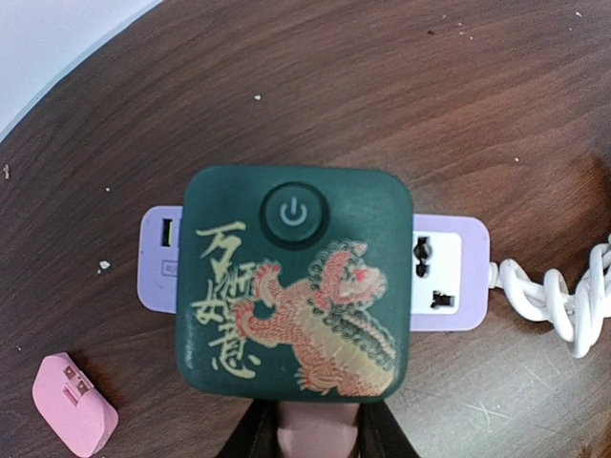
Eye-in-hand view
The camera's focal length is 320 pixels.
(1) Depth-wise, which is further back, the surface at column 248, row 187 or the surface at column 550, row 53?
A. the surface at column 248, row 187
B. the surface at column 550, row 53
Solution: B
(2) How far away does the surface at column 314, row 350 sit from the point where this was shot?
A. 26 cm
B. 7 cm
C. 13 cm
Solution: B
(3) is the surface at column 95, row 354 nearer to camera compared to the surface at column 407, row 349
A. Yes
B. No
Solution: B
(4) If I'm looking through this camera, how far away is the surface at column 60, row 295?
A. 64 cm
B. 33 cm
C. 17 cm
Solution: C
